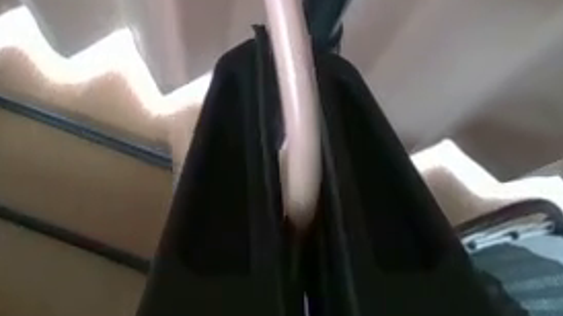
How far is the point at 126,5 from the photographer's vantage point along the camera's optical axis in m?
0.87

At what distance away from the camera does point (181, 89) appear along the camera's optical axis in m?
1.02

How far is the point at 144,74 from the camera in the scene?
3.353ft

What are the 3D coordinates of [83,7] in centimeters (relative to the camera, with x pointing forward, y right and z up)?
(88.7, -27.3, 20.7)

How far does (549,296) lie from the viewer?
2.754 ft

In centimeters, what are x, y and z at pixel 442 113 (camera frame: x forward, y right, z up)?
(97.8, 22.9, 6.5)

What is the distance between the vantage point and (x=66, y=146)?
993 mm

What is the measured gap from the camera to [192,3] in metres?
0.79

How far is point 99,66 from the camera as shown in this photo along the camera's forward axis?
3.329ft

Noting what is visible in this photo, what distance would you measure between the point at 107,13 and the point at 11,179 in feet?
0.95

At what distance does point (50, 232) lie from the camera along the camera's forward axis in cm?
96.7

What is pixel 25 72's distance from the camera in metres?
1.00

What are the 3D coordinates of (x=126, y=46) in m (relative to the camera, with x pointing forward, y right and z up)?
(1.017, -0.242, 0.174)
